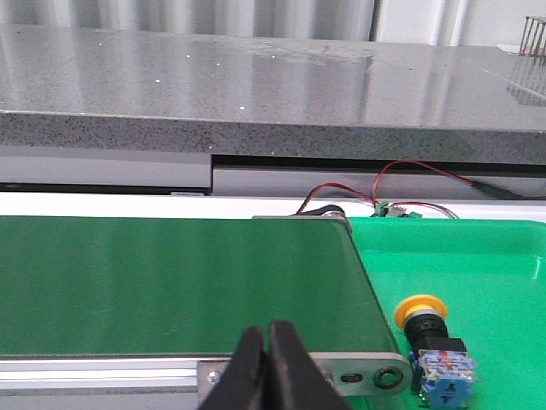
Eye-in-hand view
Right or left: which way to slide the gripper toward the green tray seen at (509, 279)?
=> Relative to my fingers, the green tray seen at (509, 279) is on my right.
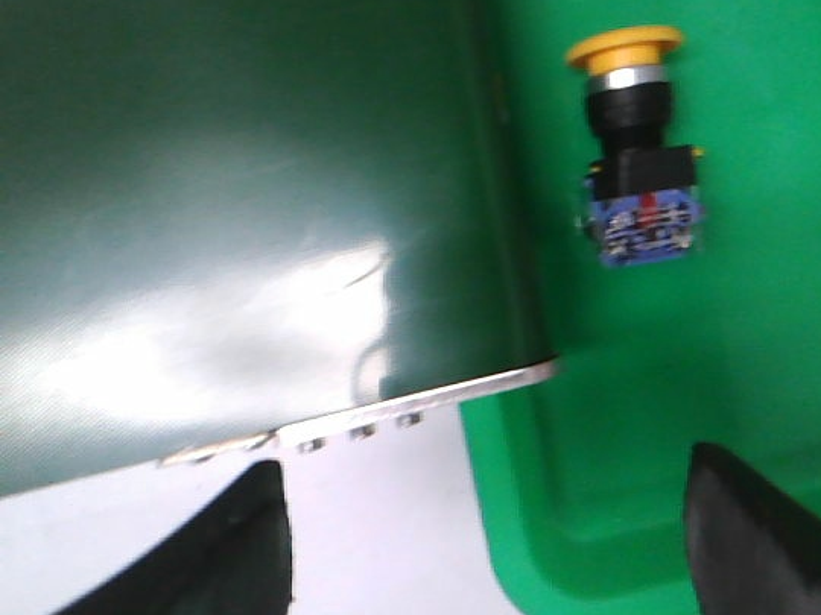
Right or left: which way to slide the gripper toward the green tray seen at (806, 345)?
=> Relative to my fingers, the green tray seen at (806, 345) is on my right.
